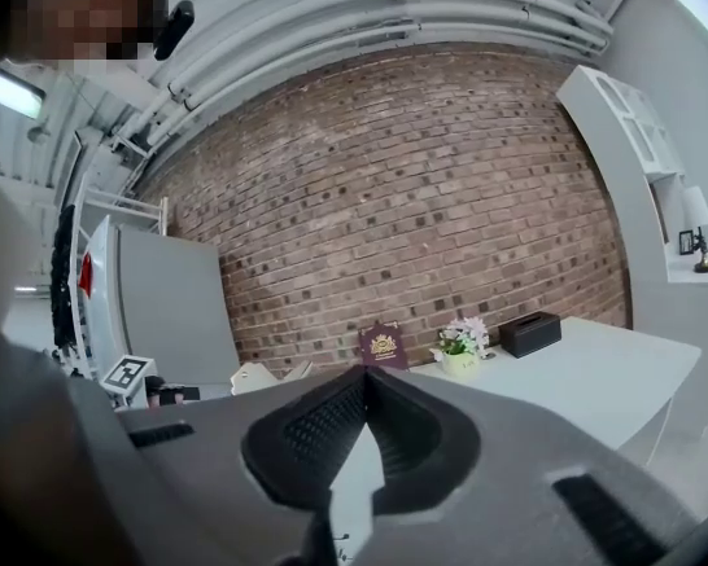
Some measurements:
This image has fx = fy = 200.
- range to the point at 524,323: 0.560 m
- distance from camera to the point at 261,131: 0.912 m
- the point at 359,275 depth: 0.812 m
